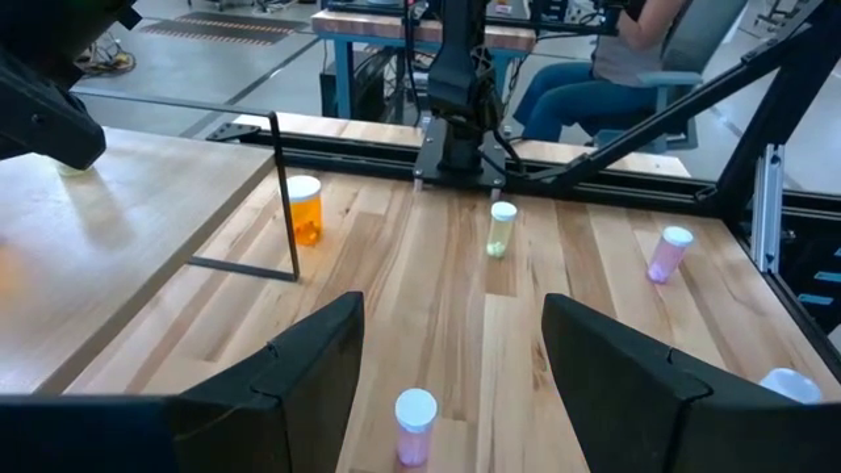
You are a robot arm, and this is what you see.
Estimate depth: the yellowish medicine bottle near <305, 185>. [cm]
46
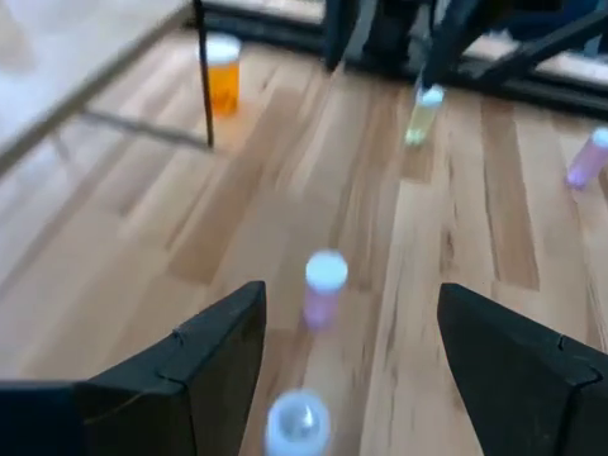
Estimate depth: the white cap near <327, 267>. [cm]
26
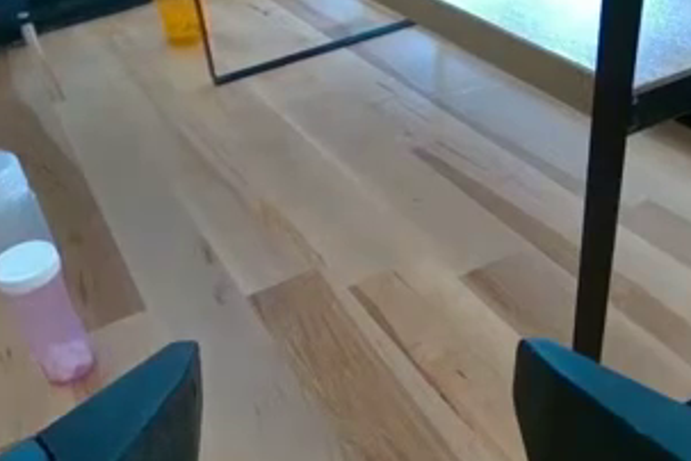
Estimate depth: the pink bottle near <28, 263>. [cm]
29
